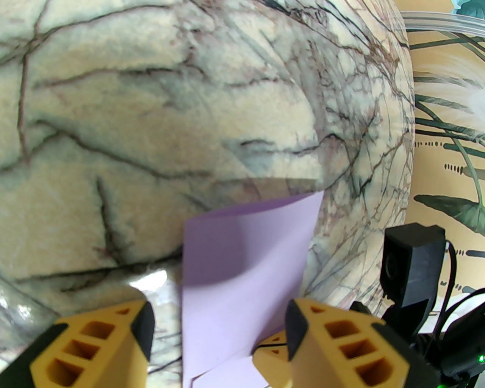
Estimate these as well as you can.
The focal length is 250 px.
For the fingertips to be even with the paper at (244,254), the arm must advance 3 cm.
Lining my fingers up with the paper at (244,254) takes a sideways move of 2 cm to the right.
